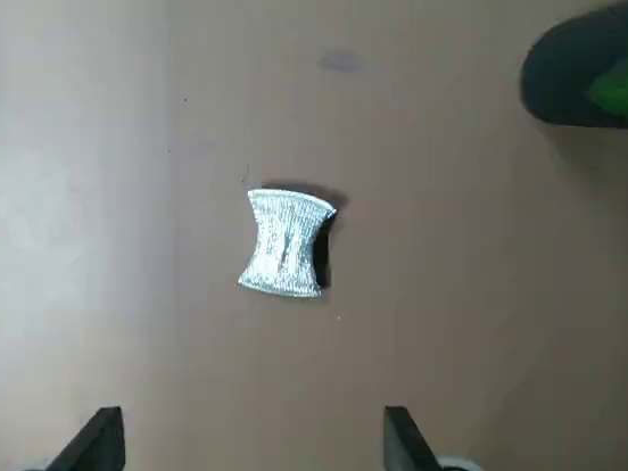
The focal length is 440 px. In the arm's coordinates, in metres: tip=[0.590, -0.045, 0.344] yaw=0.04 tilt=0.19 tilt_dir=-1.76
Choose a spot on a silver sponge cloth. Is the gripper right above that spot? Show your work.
Silver sponge cloth: at (288, 215)
Where the gripper would land: (287, 216)
Offset right in the picture: about 0.001 m
Offset up in the picture: about 0.001 m
Picture right, in the arm's axes = (cos(yaw), sin(yaw)) = (cos(0.04), sin(0.04)) = (0.999, 0.040)
Picture up, in the arm's axes = (-sin(yaw), cos(yaw)) = (-0.040, 0.999)
Move = offset right * picture right + offset up * picture up = 0.001 * (0.999, 0.040) + 0.001 * (-0.040, 0.999) = (0.001, 0.001) m
Goal = tip + move = (0.590, -0.045) + (0.001, 0.001) = (0.591, -0.044) m
Length of the move = sqrt(0.001^2 + 0.001^2) = 0.001 m
Lined up (within 0.02 m)? 0.001 < 0.02, so yes
